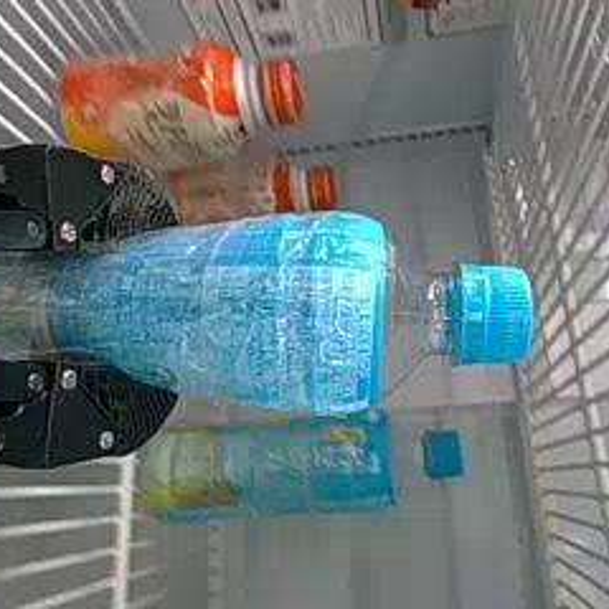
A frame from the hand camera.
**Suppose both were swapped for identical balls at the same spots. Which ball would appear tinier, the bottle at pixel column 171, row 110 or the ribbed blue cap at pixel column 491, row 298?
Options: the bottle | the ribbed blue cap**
the bottle

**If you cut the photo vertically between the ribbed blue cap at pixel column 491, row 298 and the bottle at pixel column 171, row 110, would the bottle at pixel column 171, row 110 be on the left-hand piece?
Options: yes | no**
yes

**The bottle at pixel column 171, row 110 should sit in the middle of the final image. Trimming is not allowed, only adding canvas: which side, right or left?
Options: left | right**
left

